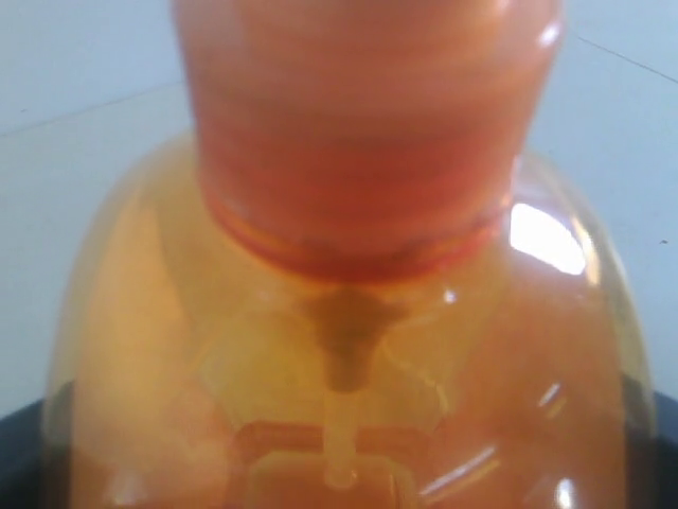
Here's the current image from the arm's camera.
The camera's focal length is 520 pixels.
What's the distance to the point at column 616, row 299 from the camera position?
0.320 m
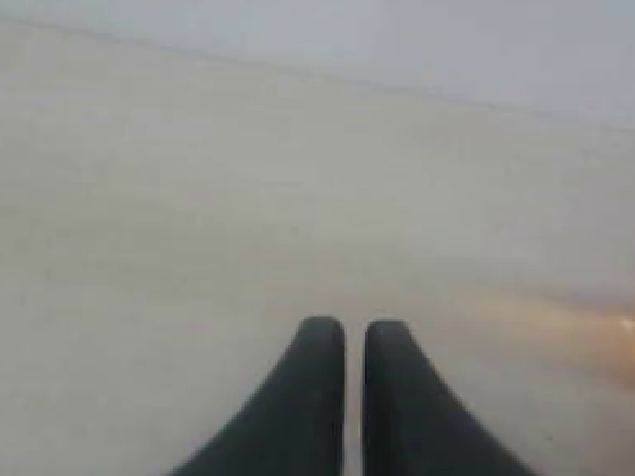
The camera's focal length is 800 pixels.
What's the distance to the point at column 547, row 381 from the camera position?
0.393 m
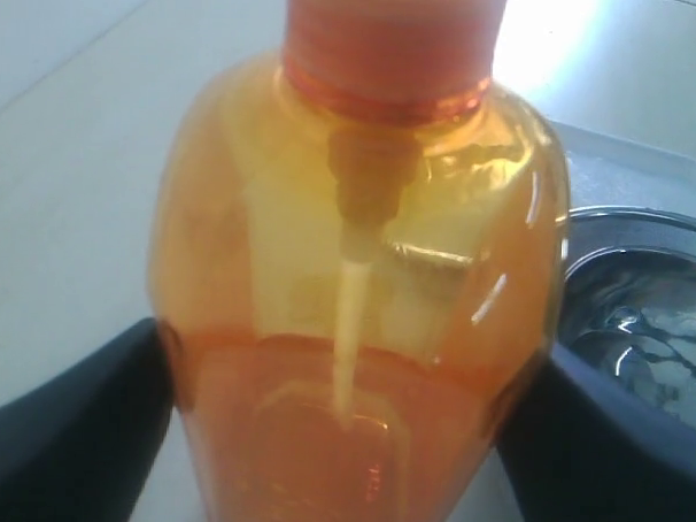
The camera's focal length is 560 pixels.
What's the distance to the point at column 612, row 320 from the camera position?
0.295 m
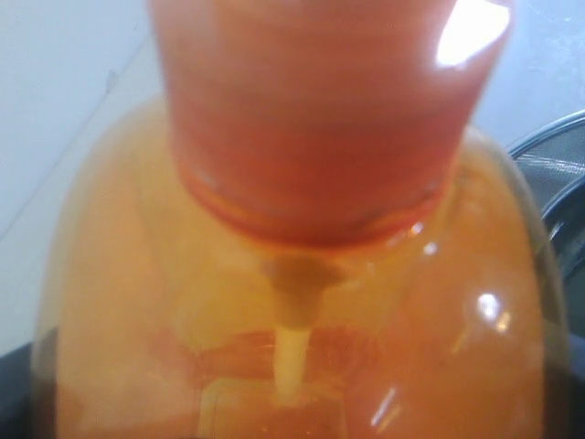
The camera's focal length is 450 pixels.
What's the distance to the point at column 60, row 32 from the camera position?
0.383 m
